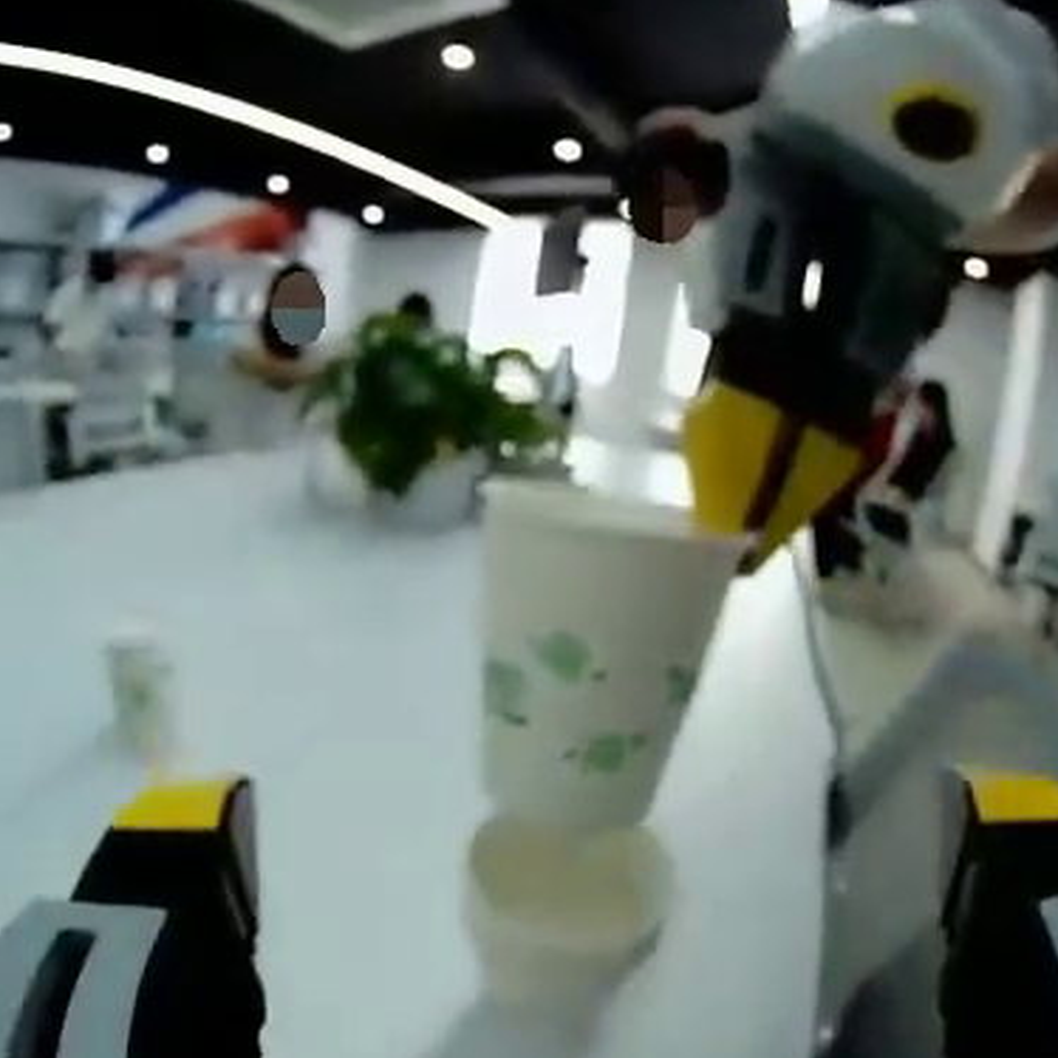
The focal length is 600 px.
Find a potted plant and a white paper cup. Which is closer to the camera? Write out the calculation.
Potted plant: pixel (428, 411), depth ≈ 77.8 cm
White paper cup: pixel (561, 912), depth ≈ 15.4 cm
Depths: 15.4 < 77.8
Closer to the camera: white paper cup
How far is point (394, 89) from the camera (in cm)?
302.8
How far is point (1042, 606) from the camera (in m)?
2.333
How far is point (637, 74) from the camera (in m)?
2.811
